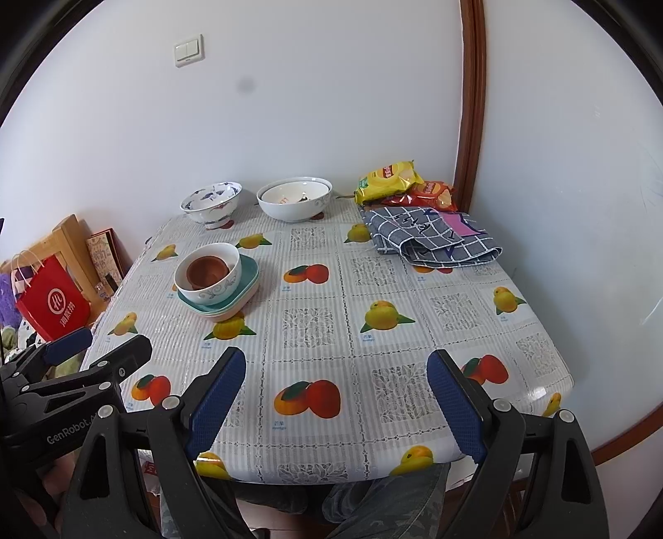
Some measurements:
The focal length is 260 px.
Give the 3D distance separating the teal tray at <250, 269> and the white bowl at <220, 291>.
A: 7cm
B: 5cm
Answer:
A
